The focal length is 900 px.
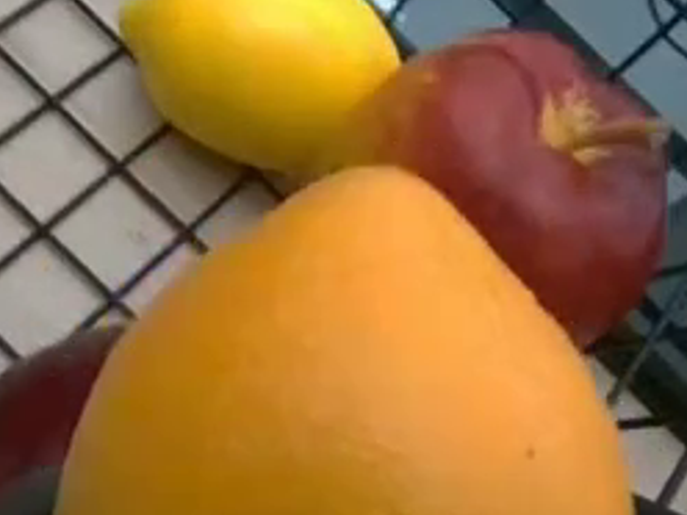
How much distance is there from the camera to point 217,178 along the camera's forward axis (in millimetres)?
249

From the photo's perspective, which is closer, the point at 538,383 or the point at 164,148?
the point at 538,383

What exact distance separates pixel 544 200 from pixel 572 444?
0.111 metres

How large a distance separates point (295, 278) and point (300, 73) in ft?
0.483

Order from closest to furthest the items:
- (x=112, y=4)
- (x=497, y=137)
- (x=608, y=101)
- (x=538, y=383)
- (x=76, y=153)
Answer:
(x=538, y=383) < (x=497, y=137) < (x=608, y=101) < (x=76, y=153) < (x=112, y=4)

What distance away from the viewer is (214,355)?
74mm

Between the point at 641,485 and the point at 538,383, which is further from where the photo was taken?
the point at 641,485

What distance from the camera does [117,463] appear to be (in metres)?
0.074

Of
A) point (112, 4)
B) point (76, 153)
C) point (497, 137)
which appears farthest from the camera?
point (112, 4)

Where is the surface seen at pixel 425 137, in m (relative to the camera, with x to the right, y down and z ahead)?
(0.016, -0.023, 0.184)

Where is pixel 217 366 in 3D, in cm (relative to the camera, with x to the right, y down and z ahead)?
(-1.1, 0.9, 7.3)

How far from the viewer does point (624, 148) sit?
0.648 feet

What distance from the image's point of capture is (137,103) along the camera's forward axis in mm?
249

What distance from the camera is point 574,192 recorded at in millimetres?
185

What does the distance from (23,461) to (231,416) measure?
9.2 cm

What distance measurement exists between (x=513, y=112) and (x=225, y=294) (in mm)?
122

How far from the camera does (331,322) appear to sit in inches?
2.91

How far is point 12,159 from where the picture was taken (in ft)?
0.746

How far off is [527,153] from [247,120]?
0.071 meters

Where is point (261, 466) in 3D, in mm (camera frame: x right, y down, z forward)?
(-6, 16, 69)

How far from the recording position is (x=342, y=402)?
0.231 ft

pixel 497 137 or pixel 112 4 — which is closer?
pixel 497 137

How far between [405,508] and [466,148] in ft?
0.404
